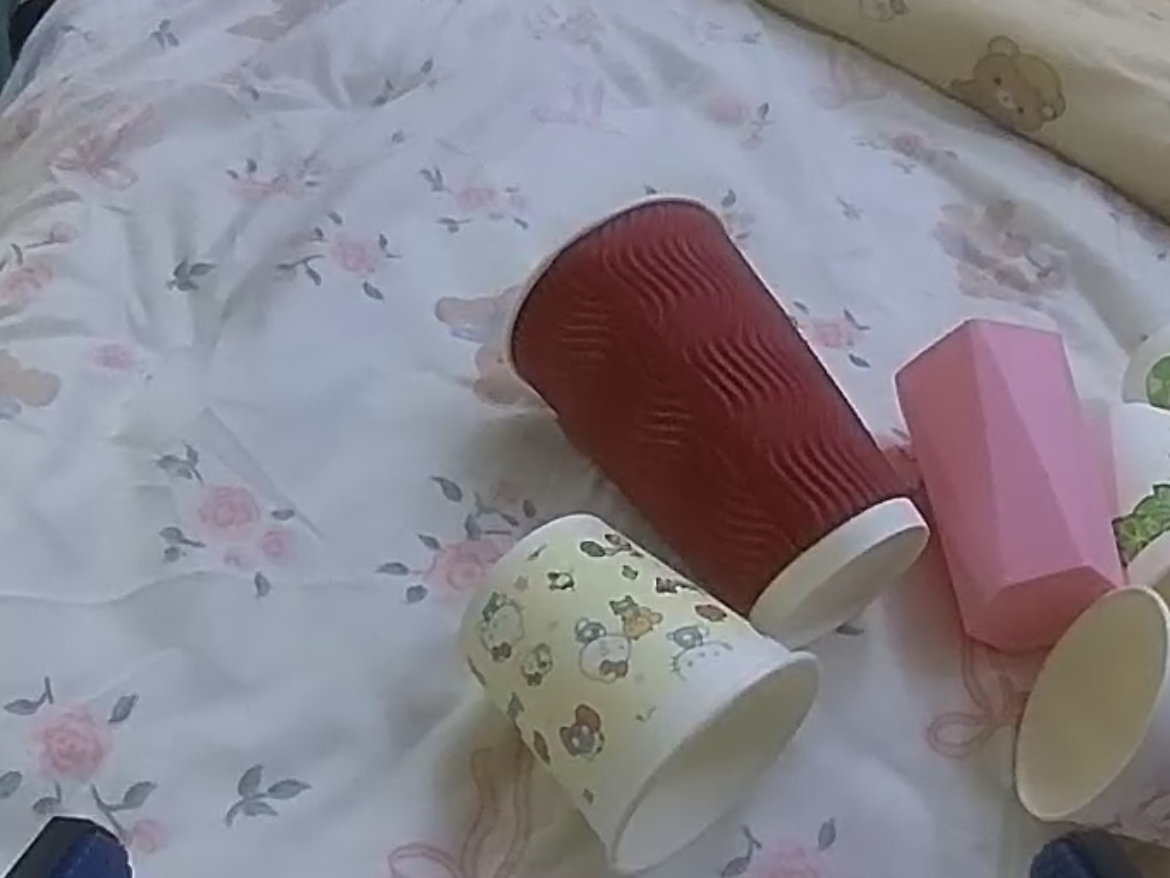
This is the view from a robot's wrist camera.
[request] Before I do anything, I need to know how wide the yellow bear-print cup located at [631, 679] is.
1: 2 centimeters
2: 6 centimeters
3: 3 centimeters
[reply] 2
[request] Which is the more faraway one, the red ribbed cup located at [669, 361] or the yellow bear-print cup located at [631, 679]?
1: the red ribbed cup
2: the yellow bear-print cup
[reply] 1
